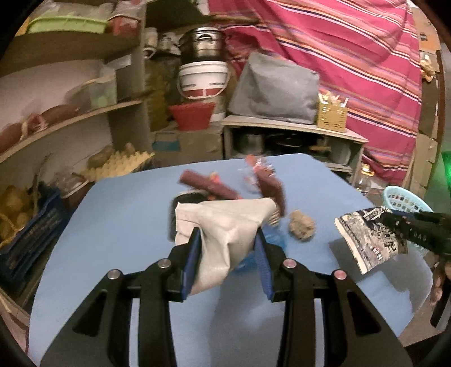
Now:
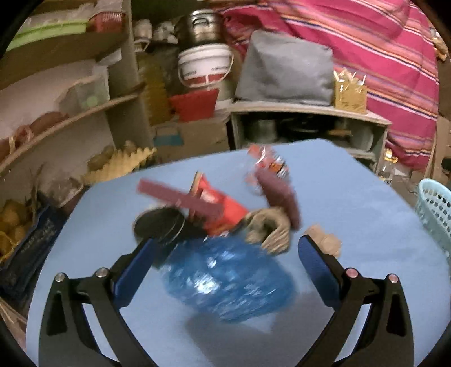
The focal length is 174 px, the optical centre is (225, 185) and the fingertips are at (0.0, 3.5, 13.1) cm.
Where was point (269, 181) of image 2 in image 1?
[265, 178]
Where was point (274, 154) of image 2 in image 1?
[265, 162]
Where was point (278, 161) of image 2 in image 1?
[269, 167]
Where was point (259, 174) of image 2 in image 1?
[258, 173]
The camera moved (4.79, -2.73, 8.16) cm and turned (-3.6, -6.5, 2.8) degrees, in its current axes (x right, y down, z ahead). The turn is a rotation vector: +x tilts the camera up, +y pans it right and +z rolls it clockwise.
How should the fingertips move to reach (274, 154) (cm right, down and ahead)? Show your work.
Same point in image 1: (265, 162)
Lens distortion: too large to triangulate
Depth by eye ~ 27.4 cm
Right of the camera ~ 8.0 cm
Down from the camera ~ -5.1 cm
Offset = (right, down, depth) - fingertips = (8.0, -5.1, 27.4) - (0.0, 3.5, 13.1) = (8.0, -8.6, 14.3) cm
Between the fingers? no
